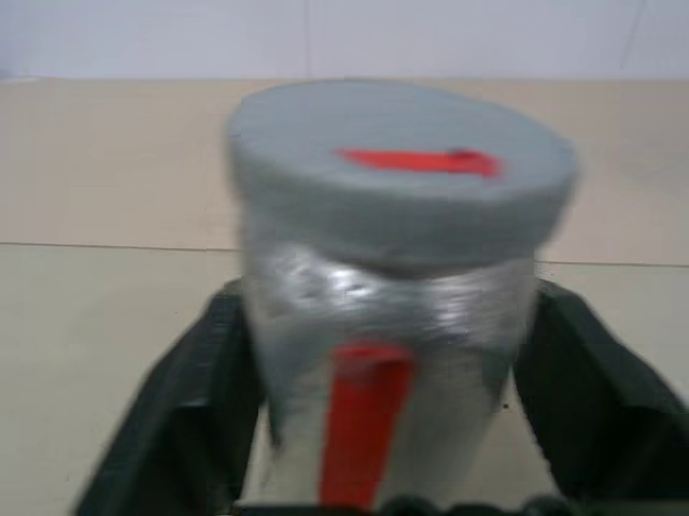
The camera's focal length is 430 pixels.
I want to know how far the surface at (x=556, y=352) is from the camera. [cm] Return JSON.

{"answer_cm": 7}

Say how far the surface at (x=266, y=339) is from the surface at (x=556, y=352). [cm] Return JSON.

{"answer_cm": 5}

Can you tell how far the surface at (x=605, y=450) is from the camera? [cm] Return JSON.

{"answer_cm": 6}

